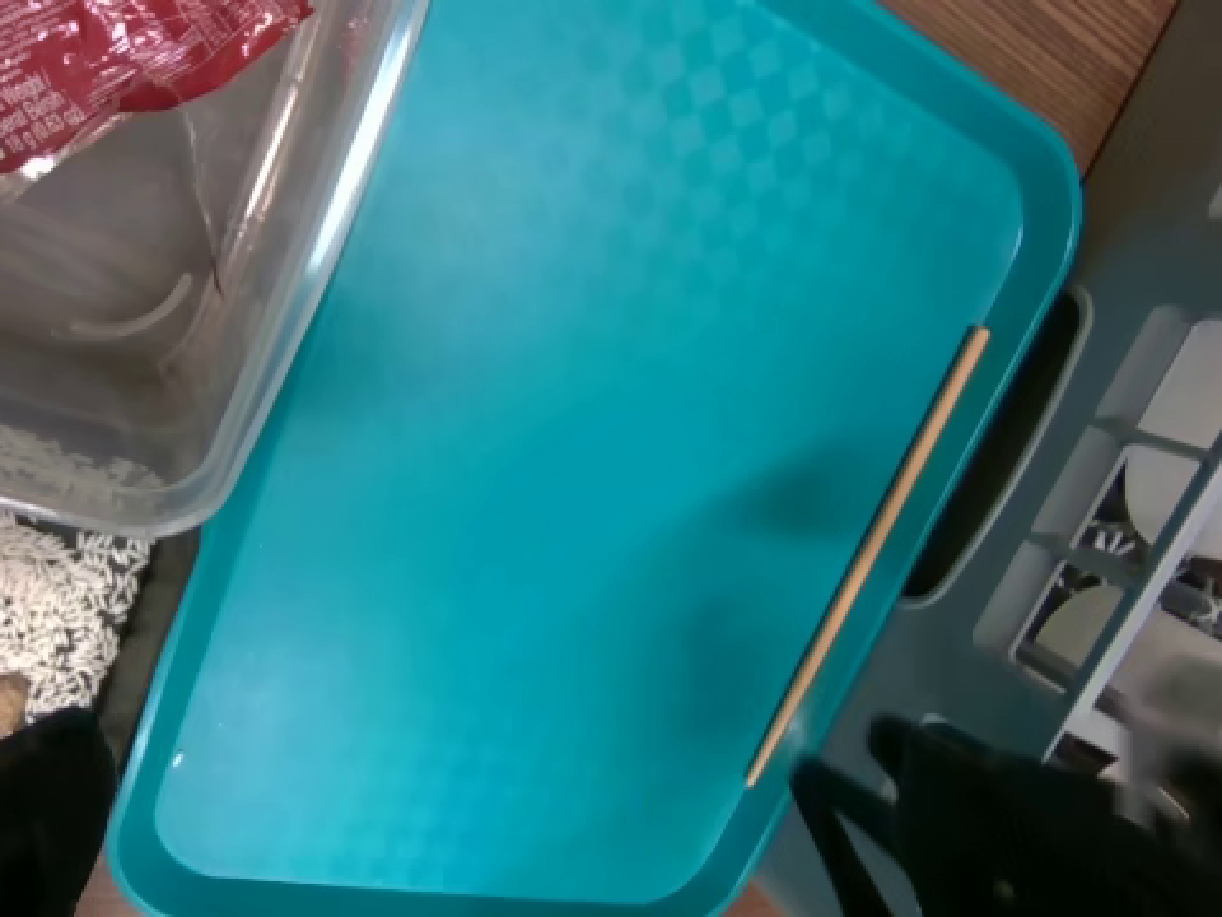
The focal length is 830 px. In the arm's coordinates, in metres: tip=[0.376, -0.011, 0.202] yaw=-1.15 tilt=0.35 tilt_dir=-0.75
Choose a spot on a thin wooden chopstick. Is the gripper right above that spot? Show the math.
Thin wooden chopstick: pixel (976, 342)
Where the gripper would land: (307, 377)
Error right in the image ≈ 0.289 m
Error up in the image ≈ -0.001 m
Image right, in the arm's axes = (cos(yaw), sin(yaw)) = (cos(-1.15), sin(-1.15)) = (0.408, -0.913)
Image up, in the arm's axes = (-sin(yaw), cos(yaw)) = (0.913, 0.408)
Move = error right × image right + error up × image up = 0.289 × (0.408, -0.913) + (-0.001) × (0.913, 0.408) = (0.117, -0.264) m
New position = tip + move = (0.376, -0.011) + (0.117, -0.264) = (0.493, -0.275) m
Distance to move = √(0.117² + (-0.264)²) = 0.289 m
Lined up (within 0.02 m)? 0.289 ≥ 0.02, so no
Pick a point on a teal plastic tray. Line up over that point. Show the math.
Teal plastic tray: pixel (711, 212)
Where the gripper would land: (307, 377)
Error right in the image ≈ 0.151 m
Error up in the image ≈ 0.054 m
Image right, in the arm's axes = (cos(yaw), sin(yaw)) = (cos(-1.15), sin(-1.15)) = (0.408, -0.913)
Image up, in the arm's axes = (-sin(yaw), cos(yaw)) = (0.913, 0.408)
Move = error right × image right + error up × image up = 0.151 × (0.408, -0.913) + 0.054 × (0.913, 0.408) = (0.111, -0.116) m
New position = tip + move = (0.376, -0.011) + (0.111, -0.116) = (0.487, -0.127) m
Distance to move = √(0.111² + (-0.116)²) = 0.161 m
Lined up already (within 0.02 m)? 0.161 ≥ 0.02, so no
